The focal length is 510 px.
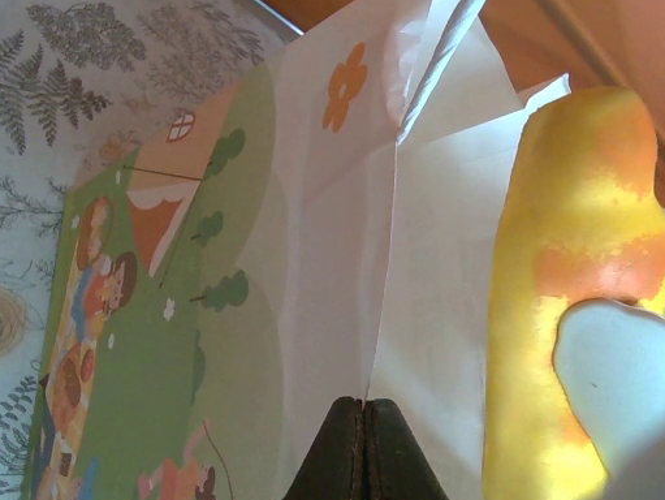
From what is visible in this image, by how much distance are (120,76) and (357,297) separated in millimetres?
310

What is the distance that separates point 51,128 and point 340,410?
31.5 centimetres

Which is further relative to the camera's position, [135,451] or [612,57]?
[612,57]

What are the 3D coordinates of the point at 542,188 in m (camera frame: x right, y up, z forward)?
(0.049, 0.014, 0.116)

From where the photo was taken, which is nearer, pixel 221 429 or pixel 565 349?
pixel 565 349

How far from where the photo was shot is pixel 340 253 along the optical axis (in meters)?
0.138

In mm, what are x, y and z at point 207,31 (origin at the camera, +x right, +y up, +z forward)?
(-103, 180, 421)

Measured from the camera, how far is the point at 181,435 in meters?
0.177

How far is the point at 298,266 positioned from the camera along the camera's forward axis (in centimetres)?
14.9

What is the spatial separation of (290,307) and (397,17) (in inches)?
3.42

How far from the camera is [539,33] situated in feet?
1.637

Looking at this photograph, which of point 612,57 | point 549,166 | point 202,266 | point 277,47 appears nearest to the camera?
point 549,166

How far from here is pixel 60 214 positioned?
1.036 ft

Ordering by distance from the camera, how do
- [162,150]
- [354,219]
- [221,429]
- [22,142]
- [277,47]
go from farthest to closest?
1. [277,47]
2. [22,142]
3. [162,150]
4. [221,429]
5. [354,219]

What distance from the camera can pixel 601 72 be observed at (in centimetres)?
53.4

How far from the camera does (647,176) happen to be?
0.113 meters

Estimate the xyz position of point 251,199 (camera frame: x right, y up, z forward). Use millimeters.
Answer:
(-27, 17, 174)

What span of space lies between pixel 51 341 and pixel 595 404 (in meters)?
0.274

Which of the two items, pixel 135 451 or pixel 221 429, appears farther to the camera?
pixel 135 451

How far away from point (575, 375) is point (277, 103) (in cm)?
12.4

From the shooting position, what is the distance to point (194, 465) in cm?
16.8

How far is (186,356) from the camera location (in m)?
0.184
